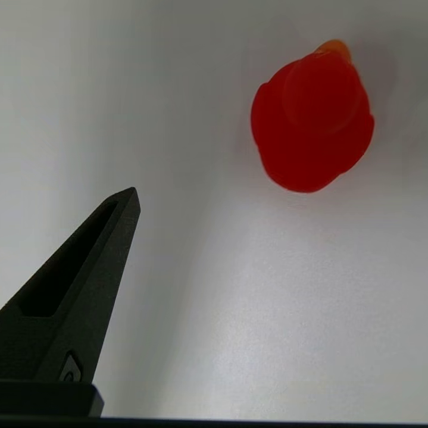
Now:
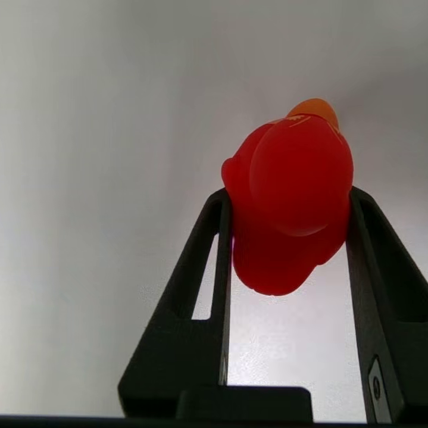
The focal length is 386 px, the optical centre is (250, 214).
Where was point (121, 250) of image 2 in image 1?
[163, 161]
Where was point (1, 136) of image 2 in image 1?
[54, 44]
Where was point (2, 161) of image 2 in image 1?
[54, 69]
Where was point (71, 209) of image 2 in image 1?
[118, 118]
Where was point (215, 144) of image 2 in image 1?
[261, 61]
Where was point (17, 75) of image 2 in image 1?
out of view
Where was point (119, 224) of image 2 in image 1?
[163, 134]
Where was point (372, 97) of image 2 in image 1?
[417, 22]
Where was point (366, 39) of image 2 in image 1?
out of view
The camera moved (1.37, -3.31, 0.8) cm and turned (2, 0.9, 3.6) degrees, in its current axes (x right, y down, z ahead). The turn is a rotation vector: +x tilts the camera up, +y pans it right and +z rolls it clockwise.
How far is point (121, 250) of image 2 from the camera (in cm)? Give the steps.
In image 1: (163, 161)
Lens distortion: small
With the camera's turn undone = (163, 161) rotated by (-2, -0.9, -3.6) degrees = (154, 180)
Disparity in y = 180 − 250 = -70 px
Pixels from centre = 180 − 214 = -34 px
Depth = (focal length × move down − pixels from centre × move ahead) / disparity = (386 × (-3.31) − (-34) × 0.8) / (-70) = (-1277.66 − (-27.2)) / (-70) = -1250.46 / (-70) = 17.9 cm
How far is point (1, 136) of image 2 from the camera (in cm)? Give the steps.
In image 1: (54, 44)
Lens distortion: small
With the camera's turn undone = (54, 44) rotated by (-2, -0.9, -3.6) degrees = (39, 71)
Disparity in y = 71 − 136 = -65 px
Pixels from centre = 71 − 214 = -143 px
Depth = (focal length × move down − pixels from centre × move ahead) / disparity = (386 × (-3.31) − (-143) × 0.8) / (-65) = (-1277.66 − (-114.4)) / (-65) = -1163.26 / (-65) = 17.9 cm
